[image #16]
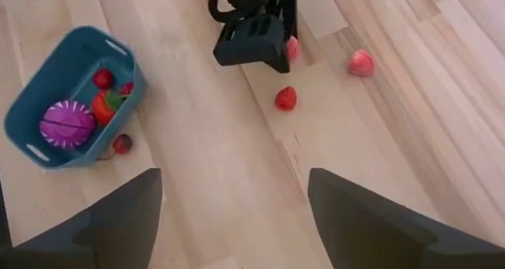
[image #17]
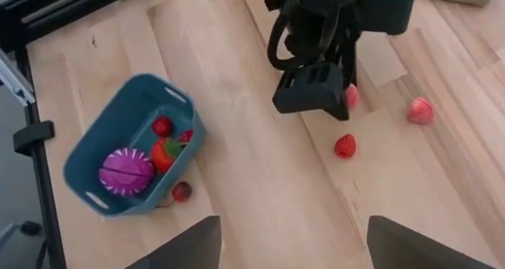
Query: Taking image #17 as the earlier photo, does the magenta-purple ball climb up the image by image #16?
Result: Yes
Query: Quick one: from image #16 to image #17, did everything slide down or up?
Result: Down
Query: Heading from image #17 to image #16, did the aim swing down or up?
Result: Down
